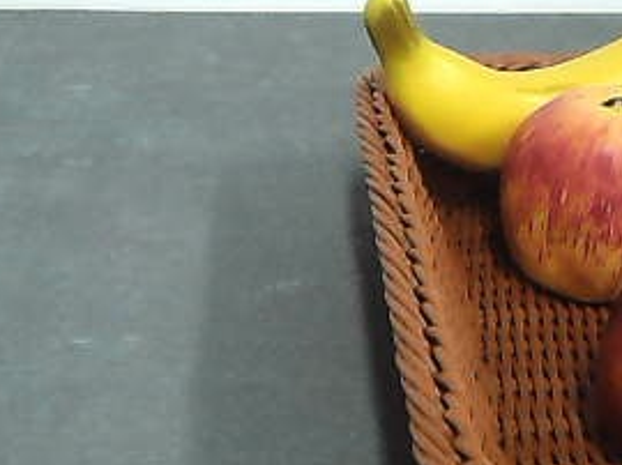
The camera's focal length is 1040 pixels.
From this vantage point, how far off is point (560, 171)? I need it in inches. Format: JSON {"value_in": 14}
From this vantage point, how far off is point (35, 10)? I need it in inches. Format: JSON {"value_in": 28}
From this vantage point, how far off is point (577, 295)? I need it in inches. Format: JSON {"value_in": 15}
